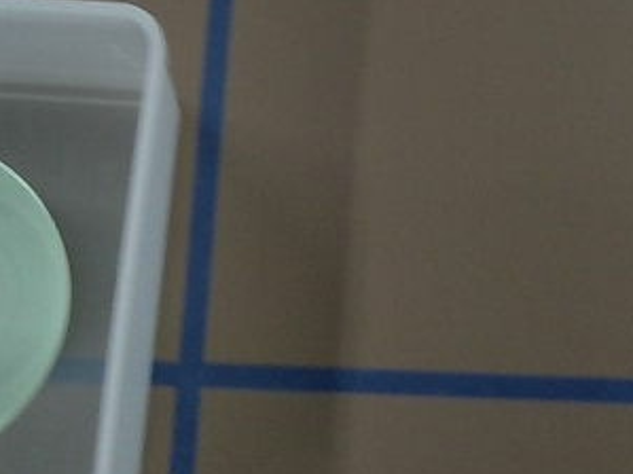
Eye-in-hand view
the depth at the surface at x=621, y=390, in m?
~0.41 meters
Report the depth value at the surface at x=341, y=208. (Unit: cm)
~41 centimeters
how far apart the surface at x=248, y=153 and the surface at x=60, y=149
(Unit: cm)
~8 centimeters
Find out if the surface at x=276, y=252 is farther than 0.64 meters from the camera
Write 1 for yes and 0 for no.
0
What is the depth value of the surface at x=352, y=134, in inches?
~16 inches
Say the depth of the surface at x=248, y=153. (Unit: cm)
~41 centimeters
